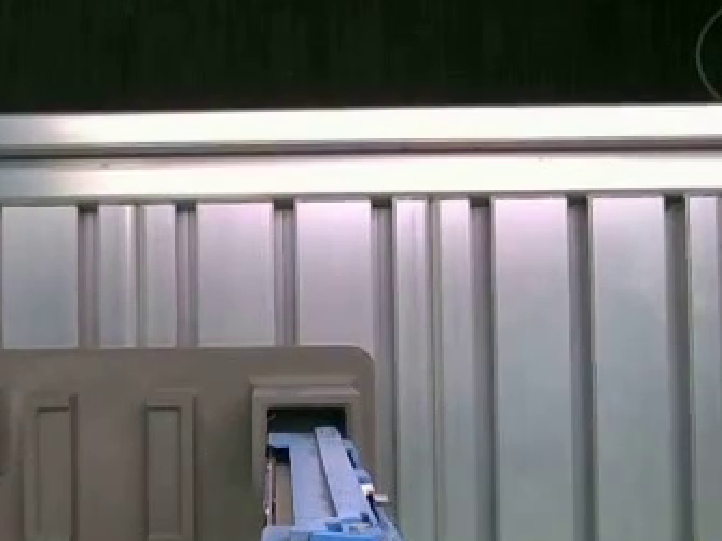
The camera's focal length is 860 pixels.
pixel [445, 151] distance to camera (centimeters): 35
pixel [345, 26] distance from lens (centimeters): 115
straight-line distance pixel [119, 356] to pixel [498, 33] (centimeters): 96
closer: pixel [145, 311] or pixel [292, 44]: pixel [145, 311]
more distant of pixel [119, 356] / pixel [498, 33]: pixel [498, 33]
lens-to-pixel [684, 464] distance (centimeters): 36
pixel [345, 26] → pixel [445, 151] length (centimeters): 85
